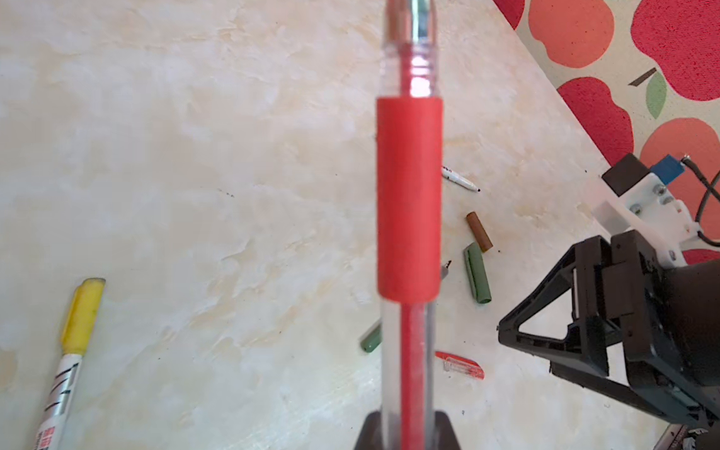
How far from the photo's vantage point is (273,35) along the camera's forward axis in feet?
1.516

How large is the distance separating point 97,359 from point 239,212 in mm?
126

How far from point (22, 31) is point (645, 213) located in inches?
18.68

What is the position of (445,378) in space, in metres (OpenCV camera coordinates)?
(0.072, 0.117, 0.353)

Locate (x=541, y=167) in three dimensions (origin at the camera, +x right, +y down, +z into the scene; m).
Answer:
(0.253, -0.075, 0.559)

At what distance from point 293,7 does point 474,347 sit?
407 mm

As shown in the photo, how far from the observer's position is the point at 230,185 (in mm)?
358

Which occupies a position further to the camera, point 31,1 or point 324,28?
point 324,28

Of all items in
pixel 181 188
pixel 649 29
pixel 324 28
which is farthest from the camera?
pixel 649 29

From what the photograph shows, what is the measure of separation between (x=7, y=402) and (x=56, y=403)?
0.024 meters

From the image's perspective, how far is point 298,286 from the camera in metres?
0.340

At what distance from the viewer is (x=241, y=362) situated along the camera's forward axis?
300mm

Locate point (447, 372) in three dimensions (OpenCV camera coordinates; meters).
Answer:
(0.074, 0.113, 0.356)

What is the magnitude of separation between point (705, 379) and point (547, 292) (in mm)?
84

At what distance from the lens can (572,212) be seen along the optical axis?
537 millimetres

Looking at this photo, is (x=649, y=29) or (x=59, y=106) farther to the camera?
(x=649, y=29)

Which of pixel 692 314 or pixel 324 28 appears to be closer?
pixel 692 314

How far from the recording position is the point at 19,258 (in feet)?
0.918

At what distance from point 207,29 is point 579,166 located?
52.2 centimetres

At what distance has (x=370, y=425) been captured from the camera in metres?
0.090

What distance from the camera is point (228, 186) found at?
0.356 m

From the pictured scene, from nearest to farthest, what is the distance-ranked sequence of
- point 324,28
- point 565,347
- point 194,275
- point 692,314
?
point 692,314, point 565,347, point 194,275, point 324,28

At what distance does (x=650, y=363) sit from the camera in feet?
0.636
